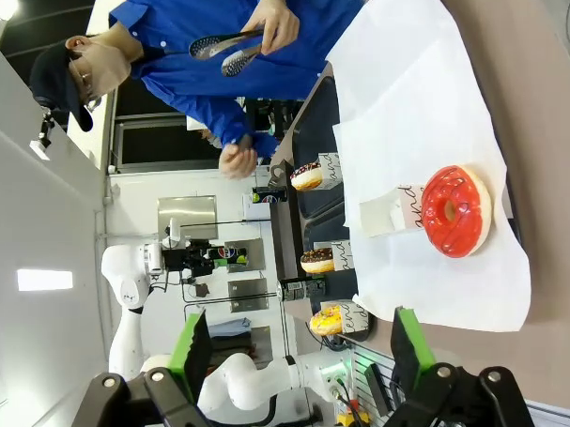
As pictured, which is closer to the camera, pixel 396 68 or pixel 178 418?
pixel 178 418

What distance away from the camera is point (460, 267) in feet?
1.081

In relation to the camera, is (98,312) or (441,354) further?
(98,312)

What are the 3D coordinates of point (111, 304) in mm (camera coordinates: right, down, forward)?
(-1777, 922, 3080)

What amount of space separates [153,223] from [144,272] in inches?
109.72

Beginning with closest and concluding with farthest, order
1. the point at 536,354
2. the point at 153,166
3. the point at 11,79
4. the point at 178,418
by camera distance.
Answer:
the point at 178,418, the point at 536,354, the point at 11,79, the point at 153,166

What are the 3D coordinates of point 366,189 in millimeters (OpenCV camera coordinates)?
(118, -35, 482)

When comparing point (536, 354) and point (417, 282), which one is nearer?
point (536, 354)

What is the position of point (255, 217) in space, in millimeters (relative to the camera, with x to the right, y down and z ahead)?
(-314, 40, 3661)

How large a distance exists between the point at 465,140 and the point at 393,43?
19.2cm

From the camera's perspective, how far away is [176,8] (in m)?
0.610

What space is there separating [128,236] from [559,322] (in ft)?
12.118

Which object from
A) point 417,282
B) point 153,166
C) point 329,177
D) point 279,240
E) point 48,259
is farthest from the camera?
point 153,166

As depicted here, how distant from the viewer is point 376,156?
1.538 ft

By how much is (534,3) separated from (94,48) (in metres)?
0.776

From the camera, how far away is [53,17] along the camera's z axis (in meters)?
2.924

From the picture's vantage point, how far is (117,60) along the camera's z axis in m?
0.639

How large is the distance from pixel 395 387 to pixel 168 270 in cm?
67.3

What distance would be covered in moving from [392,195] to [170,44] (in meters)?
0.593

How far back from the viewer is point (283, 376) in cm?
101.7

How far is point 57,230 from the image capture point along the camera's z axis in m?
2.505

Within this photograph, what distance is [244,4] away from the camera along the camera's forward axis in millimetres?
625

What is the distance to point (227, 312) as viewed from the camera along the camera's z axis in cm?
321.0
